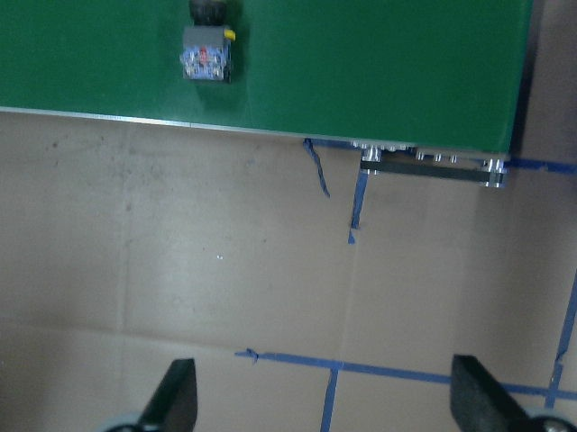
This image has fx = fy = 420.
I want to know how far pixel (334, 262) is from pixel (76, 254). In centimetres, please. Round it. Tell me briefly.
~29 cm
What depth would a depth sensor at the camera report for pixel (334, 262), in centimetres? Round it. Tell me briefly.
About 45 cm from the camera.
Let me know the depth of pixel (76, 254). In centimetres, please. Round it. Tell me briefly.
Approximately 47 cm.
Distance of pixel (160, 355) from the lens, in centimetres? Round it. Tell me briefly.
Close to 48 cm.
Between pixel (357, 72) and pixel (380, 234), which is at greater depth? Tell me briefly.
Pixel (380, 234), by depth.
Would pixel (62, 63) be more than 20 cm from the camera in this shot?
yes
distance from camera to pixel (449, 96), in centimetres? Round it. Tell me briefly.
Looks like 35 cm.
